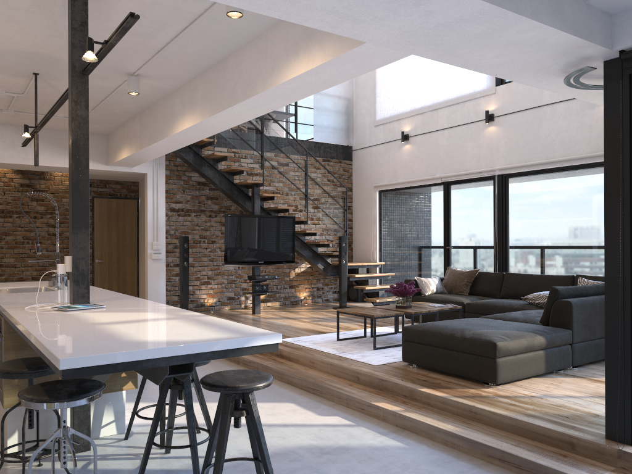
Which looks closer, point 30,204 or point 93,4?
point 93,4

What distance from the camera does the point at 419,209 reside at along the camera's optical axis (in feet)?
30.0

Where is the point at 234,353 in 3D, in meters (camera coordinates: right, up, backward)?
(-0.31, -0.41, -2.08)

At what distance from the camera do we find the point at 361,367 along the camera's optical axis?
4727 millimetres

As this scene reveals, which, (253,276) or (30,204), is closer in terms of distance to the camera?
(253,276)

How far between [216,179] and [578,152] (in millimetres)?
5041

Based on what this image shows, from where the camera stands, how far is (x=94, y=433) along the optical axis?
3585 mm

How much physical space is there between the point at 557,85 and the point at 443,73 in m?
5.47

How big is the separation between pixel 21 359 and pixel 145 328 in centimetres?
116

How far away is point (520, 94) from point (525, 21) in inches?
215

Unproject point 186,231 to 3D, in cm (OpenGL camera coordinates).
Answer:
(-203, 22, -860)

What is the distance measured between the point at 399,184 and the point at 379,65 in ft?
19.6

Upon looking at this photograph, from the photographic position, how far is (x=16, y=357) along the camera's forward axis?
10.9 feet

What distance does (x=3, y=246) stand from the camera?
870 cm

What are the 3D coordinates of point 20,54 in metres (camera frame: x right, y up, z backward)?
(-2.47, 1.59, -4.56)

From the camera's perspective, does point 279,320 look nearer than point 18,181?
Yes

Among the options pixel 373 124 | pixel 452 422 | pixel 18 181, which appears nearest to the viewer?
pixel 452 422

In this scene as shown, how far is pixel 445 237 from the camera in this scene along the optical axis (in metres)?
8.64

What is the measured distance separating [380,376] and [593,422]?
5.32ft

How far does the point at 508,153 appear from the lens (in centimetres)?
764

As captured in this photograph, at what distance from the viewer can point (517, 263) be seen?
7.62 m

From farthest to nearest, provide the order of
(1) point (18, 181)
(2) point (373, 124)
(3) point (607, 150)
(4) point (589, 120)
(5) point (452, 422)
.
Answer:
(2) point (373, 124)
(1) point (18, 181)
(4) point (589, 120)
(5) point (452, 422)
(3) point (607, 150)

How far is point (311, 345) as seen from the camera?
575 centimetres
